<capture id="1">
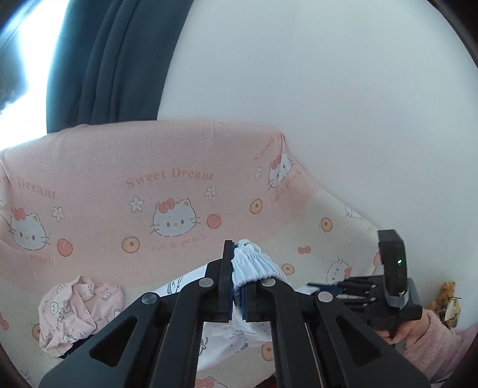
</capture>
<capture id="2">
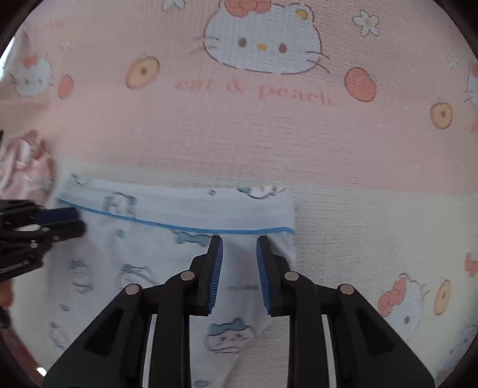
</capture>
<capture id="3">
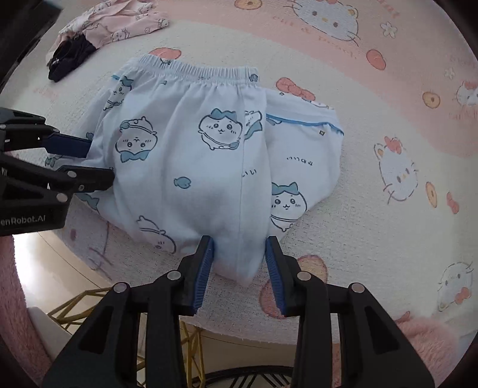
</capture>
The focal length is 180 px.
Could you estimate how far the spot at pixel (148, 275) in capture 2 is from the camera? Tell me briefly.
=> Looks like 5.6 in.
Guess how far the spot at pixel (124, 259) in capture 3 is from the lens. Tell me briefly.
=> Estimated at 5.9 in.
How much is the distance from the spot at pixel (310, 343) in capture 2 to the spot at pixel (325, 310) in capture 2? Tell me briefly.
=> Somewhere around 1.2 in.
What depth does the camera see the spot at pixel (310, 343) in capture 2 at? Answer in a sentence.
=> That's 1.7 in.
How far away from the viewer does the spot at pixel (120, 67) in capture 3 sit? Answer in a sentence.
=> It's roughly 8.1 in from the lens.
